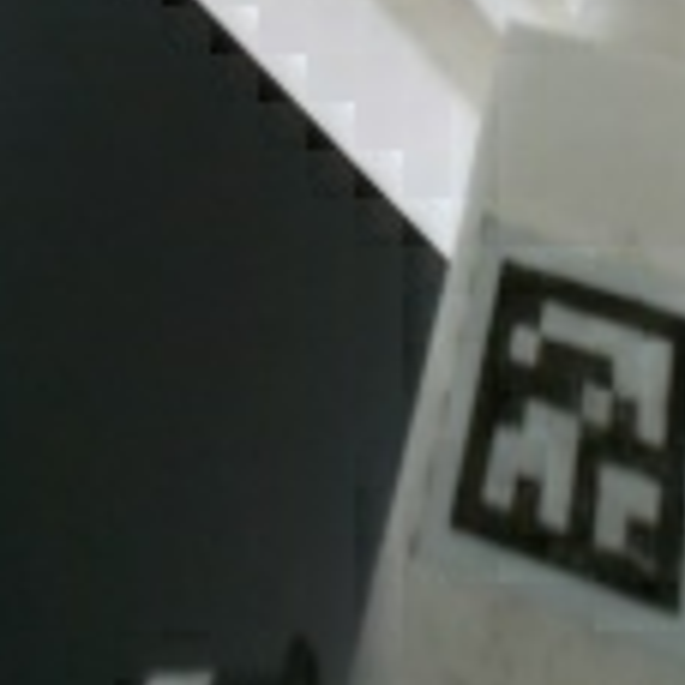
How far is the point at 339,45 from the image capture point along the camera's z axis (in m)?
0.168

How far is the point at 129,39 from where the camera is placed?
0.717 feet

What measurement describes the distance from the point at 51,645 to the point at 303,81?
196mm

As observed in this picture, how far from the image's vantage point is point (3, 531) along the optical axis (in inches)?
12.11

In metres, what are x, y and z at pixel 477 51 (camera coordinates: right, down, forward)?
(0.024, -0.029, 0.164)

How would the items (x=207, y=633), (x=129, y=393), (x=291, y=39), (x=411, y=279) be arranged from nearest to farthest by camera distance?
1. (x=291, y=39)
2. (x=411, y=279)
3. (x=129, y=393)
4. (x=207, y=633)

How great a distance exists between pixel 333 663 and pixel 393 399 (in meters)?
0.070

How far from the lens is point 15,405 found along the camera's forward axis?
28.1 cm

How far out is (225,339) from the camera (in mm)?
249

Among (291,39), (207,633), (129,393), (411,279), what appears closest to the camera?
(291,39)

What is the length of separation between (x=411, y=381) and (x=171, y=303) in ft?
0.204

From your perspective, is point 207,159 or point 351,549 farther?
point 351,549

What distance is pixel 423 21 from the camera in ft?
0.538

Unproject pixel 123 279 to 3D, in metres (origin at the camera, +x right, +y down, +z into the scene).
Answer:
(-0.055, -0.009, 0.250)

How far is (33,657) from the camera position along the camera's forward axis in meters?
0.334

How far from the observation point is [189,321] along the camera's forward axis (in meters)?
0.249

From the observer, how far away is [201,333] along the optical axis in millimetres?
250

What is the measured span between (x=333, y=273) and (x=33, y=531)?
123mm

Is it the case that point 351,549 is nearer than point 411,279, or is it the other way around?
point 411,279

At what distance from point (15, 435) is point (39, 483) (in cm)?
1.2

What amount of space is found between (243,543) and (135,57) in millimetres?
93

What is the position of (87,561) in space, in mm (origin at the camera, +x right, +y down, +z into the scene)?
(-76, 37, 303)

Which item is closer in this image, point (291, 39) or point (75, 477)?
point (291, 39)
